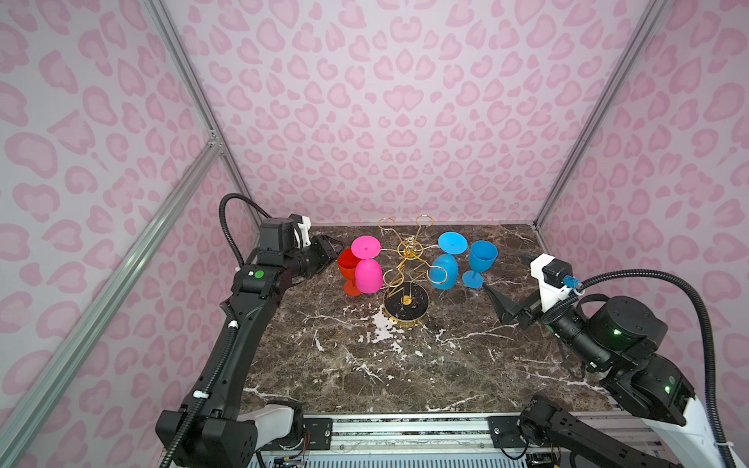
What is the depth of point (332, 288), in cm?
103.5
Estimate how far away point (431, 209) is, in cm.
121.1
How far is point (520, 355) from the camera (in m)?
0.88
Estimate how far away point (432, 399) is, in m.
0.81
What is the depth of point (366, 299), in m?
1.00
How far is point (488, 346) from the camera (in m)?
0.90
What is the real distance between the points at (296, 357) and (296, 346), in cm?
3.5
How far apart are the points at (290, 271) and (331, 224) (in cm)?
70.4
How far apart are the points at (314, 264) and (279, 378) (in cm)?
42.7
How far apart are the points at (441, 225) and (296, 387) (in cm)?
81.0
